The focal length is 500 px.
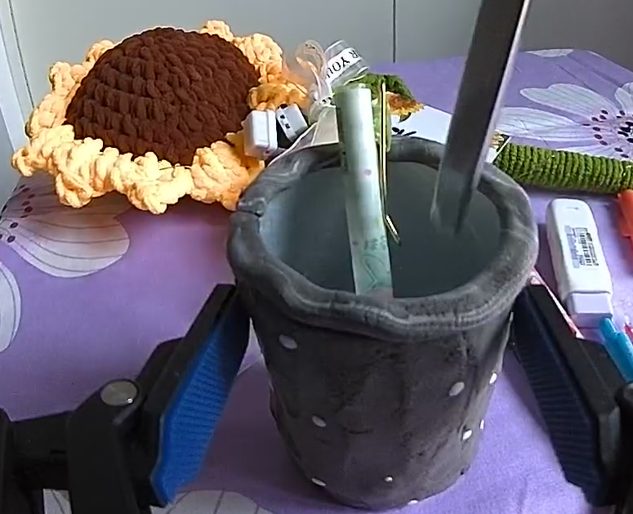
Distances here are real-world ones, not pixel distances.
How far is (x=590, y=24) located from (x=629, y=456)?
87.2 cm

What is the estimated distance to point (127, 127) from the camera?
264 millimetres

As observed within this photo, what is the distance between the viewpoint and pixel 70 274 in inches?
9.96

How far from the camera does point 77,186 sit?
247mm

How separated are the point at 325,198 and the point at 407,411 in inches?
2.39

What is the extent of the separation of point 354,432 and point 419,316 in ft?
0.145

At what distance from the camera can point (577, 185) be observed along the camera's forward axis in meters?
0.267

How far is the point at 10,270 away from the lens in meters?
0.255

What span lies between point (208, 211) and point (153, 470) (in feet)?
0.756

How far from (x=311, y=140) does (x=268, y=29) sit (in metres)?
0.446

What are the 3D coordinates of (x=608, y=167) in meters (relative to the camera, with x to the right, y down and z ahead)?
(0.174, -0.048, 0.259)

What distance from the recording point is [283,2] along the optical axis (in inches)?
23.08

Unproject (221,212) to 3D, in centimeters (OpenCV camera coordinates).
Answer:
(-5.6, -2.5, 28.9)

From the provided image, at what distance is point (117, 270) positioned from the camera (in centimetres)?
25.6

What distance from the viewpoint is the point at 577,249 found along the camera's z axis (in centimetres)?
21.4

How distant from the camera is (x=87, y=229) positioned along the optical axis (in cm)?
28.4

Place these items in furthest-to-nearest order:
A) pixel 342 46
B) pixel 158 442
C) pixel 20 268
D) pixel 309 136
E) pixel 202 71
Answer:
pixel 342 46
pixel 202 71
pixel 20 268
pixel 309 136
pixel 158 442

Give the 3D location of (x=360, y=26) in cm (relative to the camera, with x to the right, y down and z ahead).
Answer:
(5.5, -31.2, 62.9)

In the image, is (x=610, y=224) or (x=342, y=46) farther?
(x=342, y=46)

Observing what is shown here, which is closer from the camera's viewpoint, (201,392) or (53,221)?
(201,392)

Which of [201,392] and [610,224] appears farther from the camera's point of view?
[610,224]

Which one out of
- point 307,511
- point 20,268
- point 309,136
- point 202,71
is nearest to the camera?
point 307,511

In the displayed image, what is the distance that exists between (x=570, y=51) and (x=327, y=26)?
0.320 m
